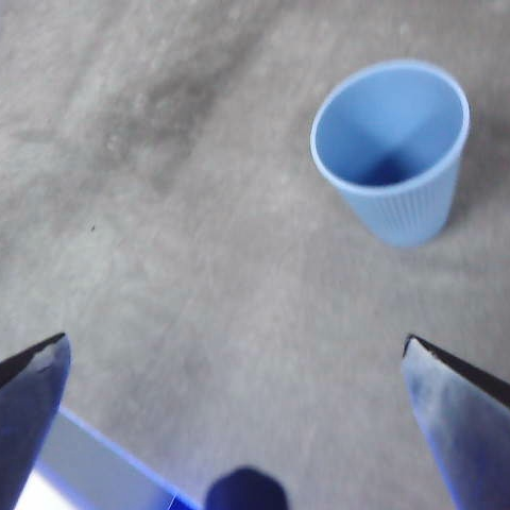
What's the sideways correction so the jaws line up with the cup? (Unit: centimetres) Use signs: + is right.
+10.0
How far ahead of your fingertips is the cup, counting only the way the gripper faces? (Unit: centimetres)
20.8
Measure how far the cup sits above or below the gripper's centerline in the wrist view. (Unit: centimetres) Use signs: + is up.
+3.4
